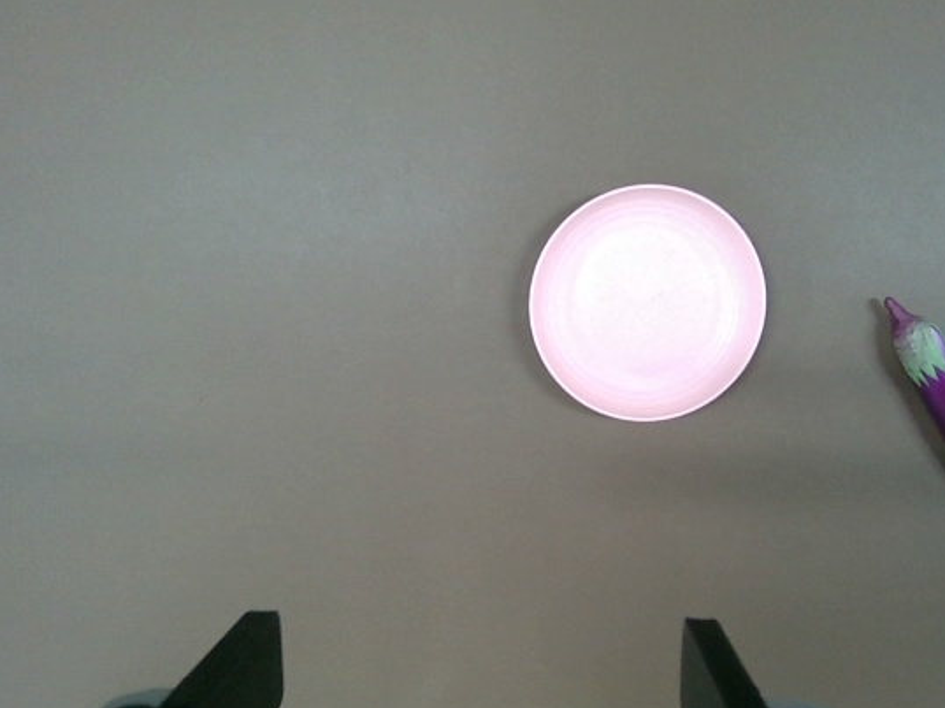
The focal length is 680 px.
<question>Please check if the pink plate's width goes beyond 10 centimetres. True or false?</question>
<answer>true</answer>
